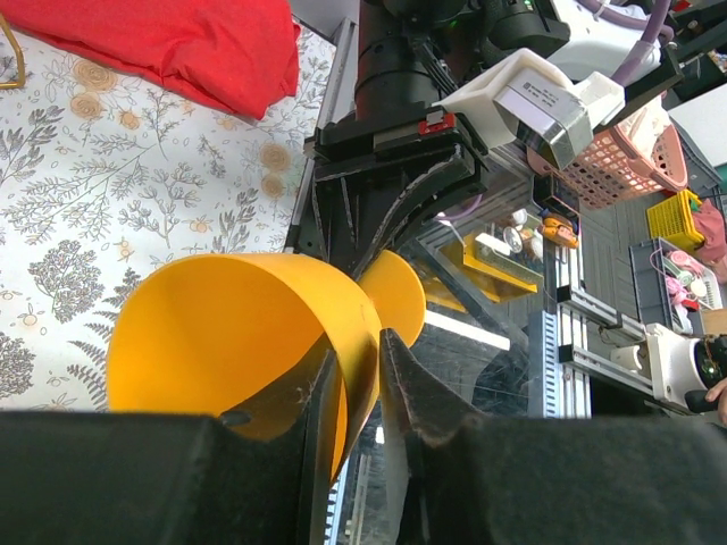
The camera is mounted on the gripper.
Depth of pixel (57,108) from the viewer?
42.6 cm from the camera.

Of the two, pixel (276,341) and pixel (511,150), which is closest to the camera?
The nearer one is pixel (276,341).

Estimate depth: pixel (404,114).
Looks like 24.4 cm.

